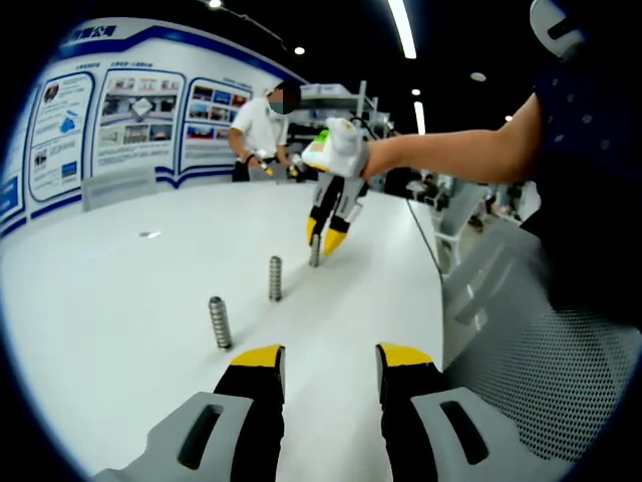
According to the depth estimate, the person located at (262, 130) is 54.3 inches from the camera.
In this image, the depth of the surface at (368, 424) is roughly 4.8 inches.
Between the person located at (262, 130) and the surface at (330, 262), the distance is 56.4 inches.
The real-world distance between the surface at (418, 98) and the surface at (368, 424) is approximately 204.9 inches.
